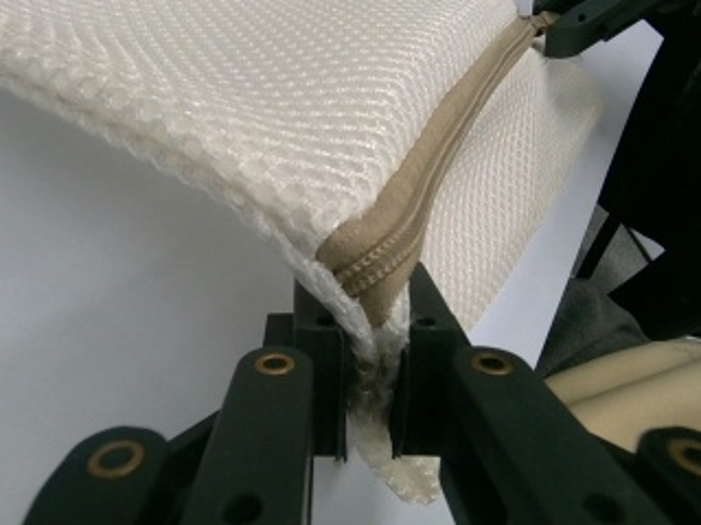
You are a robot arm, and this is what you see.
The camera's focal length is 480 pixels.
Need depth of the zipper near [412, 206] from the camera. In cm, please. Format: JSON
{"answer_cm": 9.7}
